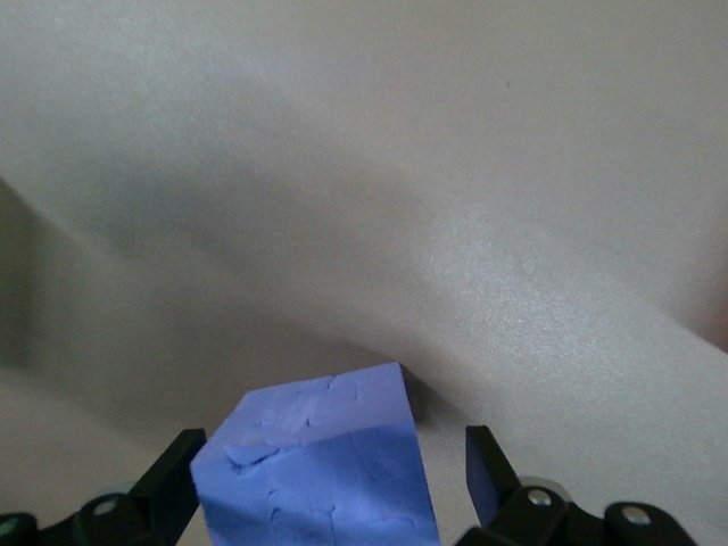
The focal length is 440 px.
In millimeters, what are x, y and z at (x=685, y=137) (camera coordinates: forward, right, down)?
(165, 121, -52)

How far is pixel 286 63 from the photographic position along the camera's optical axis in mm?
166

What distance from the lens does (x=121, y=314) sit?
174 millimetres

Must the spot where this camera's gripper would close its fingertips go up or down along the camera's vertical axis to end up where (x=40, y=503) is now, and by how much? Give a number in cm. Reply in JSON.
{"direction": "down", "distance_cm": 3.4}

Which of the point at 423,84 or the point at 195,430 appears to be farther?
the point at 423,84

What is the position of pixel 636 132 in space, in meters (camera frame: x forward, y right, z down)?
(0.165, 0.102, -0.054)

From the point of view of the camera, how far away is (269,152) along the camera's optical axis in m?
0.168

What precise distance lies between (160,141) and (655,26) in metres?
0.192

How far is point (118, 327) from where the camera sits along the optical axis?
174mm

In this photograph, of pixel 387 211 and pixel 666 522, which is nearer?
pixel 666 522

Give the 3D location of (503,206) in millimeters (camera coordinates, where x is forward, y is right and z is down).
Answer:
(168, 52, -26)

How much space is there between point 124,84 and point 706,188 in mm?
226

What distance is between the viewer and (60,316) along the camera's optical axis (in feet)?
0.572

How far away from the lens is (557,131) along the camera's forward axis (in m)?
0.166

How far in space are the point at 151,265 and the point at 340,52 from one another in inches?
4.32

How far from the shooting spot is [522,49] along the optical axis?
0.164 metres

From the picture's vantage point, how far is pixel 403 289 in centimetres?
17.1

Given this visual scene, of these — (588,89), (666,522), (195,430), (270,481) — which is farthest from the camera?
(588,89)

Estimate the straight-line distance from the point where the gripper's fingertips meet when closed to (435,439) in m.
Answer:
0.040

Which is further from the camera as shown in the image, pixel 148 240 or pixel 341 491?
pixel 148 240

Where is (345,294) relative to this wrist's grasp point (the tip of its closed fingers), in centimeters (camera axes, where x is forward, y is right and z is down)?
(0.8, 0.2, -5.2)

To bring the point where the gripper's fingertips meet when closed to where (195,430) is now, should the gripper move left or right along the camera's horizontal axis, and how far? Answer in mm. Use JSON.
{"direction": "left", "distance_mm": 46}

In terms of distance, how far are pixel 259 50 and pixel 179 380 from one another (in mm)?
132

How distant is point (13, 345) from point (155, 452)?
0.234 feet

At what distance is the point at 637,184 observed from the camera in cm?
16.7

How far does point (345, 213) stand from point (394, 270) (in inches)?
1.14

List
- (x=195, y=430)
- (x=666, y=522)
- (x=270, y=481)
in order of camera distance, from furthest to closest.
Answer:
1. (x=195, y=430)
2. (x=270, y=481)
3. (x=666, y=522)
